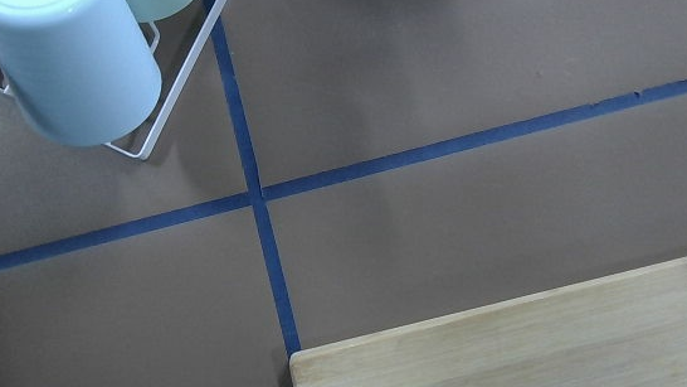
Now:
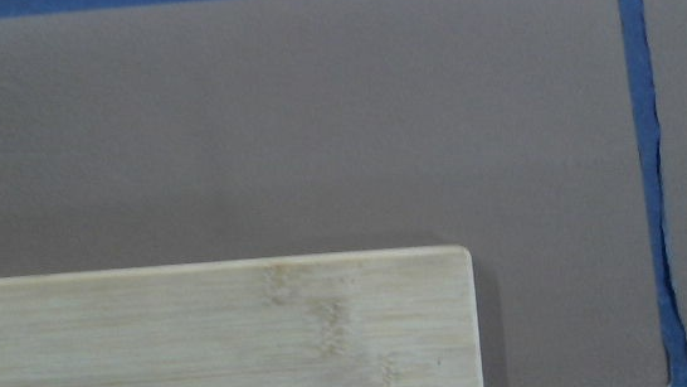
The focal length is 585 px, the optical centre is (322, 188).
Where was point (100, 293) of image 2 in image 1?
[597, 293]
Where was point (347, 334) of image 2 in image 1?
out of view
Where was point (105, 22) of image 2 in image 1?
[542, 139]
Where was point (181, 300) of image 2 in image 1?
[644, 290]
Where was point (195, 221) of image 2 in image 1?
[622, 245]
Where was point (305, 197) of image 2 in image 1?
[681, 221]
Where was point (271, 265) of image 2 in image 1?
out of view
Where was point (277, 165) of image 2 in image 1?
[661, 206]
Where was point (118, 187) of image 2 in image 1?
[574, 233]
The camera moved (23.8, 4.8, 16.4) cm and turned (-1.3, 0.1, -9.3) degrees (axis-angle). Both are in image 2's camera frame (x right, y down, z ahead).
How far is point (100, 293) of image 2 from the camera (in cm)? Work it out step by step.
Match in image 1: (597, 293)
Lens distortion: small
Corrected for the turn = (597, 293) rotated by (1.3, -0.1, 9.3) degrees = (575, 322)
Disparity in x = 575 - 100 = 475 px
Pixels from centre = 575 - 322 = 253 px
Depth = (focal length * move right - pixels from centre * move ahead) / disparity = (585 * 23.8 - 253 * 16.4) / 475 = (13923 - 4149.2) / 475 = 9773.8 / 475 = 20.6 cm
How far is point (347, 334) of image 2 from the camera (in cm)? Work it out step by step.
Match in image 1: out of view, so can't triangulate
Depth: about 20.3 cm
